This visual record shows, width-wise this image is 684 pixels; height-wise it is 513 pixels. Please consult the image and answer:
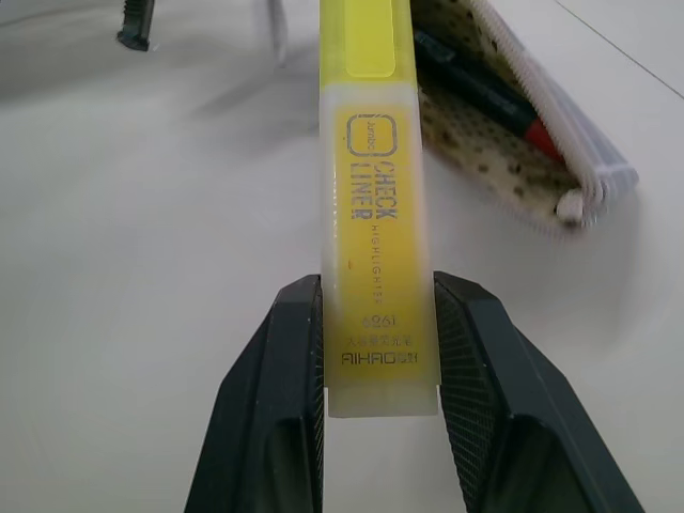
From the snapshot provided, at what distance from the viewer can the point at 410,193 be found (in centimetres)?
9.4

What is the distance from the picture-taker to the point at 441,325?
0.279 feet

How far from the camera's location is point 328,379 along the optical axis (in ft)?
0.283

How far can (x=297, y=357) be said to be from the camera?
6.5cm

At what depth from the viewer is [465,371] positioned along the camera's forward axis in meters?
0.070

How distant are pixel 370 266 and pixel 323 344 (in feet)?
0.062

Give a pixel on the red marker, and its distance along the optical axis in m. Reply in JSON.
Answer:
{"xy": [503, 100], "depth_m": 0.211}

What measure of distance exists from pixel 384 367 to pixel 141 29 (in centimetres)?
21.2

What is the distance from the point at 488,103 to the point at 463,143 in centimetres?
2.9

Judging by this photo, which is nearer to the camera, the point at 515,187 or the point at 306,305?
the point at 306,305

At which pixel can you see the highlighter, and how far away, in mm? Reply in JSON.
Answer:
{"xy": [374, 215], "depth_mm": 92}

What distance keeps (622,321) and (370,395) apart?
0.135 metres

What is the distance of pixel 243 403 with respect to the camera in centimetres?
6.1

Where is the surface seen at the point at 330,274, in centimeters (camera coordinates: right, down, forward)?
(-0.1, 0.4, 9.0)

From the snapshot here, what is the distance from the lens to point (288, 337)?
6.9 cm

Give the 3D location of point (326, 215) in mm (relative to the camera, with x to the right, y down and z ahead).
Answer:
(-2, -9, 94)

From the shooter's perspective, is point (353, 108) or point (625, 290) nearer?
point (353, 108)

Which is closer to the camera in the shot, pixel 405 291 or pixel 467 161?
pixel 405 291

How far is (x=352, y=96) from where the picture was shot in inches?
3.96
